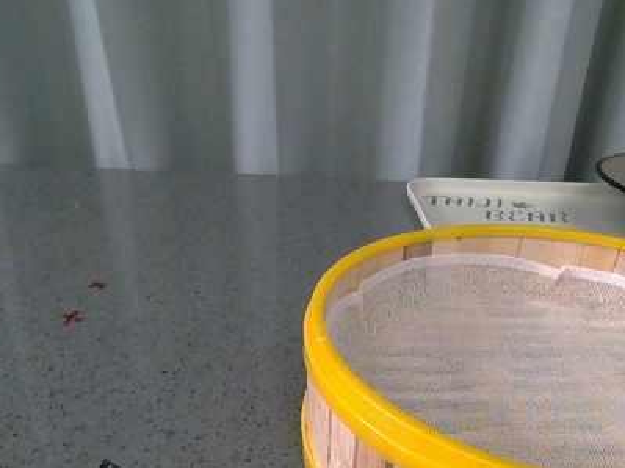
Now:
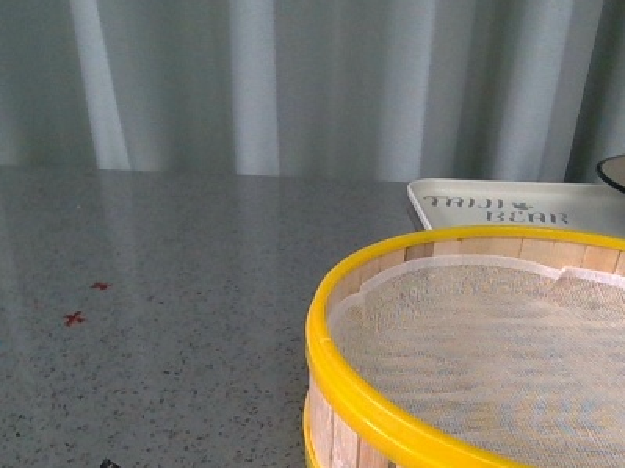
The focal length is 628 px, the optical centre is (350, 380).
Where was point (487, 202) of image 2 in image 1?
[487, 201]
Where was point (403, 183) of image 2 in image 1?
[402, 182]
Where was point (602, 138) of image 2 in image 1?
[601, 137]
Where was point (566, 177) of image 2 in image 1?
[565, 176]
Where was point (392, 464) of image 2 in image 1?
[389, 464]
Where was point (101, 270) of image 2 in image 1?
[99, 269]
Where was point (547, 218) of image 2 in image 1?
[546, 217]
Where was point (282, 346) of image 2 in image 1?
[280, 346]
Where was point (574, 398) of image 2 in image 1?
[572, 397]
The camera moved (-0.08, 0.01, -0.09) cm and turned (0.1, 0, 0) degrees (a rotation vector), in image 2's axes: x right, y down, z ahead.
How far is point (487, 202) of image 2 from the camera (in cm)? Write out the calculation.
In image 1: (487, 201)
Lens distortion: small
With the camera's turn undone = (487, 201) rotated by (-0.1, 0, 0) degrees = (487, 202)
Parallax in x = 487 - 487 = 0 px, too small to triangulate
Estimated depth ≈ 63.0 cm
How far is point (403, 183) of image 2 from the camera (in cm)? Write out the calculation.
In image 1: (402, 182)
Lens distortion: small
With the camera's turn undone = (402, 182) rotated by (-0.1, 0, 0) degrees = (402, 183)
Parallax in x = 402 - 403 = -1 px, too small to triangulate
Estimated depth ≈ 68.2 cm
